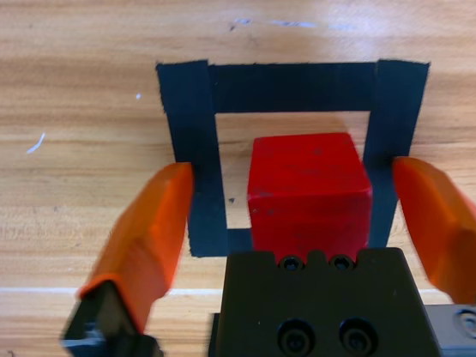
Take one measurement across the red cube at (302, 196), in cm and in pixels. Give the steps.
Real size ~ 3.9 cm
Opposite edges: (247, 199), (371, 193)
Apparent size = sqrt((371 - 247)**2 + (199 - 193)**2) = 124 px
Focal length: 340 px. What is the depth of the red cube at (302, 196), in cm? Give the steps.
Depth = focal length * real size / apparent size = 340 * 3.9 / 124 = 10.7 cm
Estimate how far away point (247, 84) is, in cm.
13.0
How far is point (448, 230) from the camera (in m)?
0.097
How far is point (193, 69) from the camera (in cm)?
12.7
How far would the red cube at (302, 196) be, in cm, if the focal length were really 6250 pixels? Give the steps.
Depth = focal length * real size / apparent size = 6250 * 3.9 / 124 = 196.6 cm
